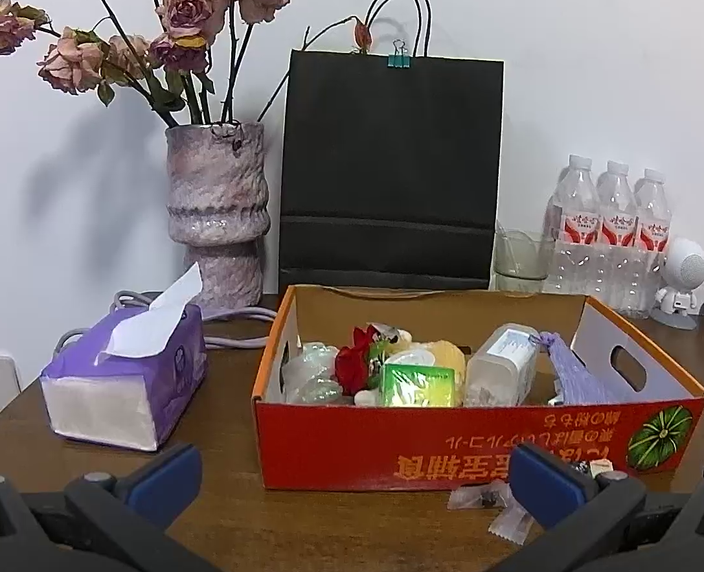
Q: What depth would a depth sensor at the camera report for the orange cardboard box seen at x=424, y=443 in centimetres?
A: 27.7
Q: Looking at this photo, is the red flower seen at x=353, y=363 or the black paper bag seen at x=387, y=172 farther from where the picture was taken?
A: black paper bag
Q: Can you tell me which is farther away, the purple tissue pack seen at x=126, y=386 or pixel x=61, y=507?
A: purple tissue pack seen at x=126, y=386
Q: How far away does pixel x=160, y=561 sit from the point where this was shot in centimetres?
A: 6.0
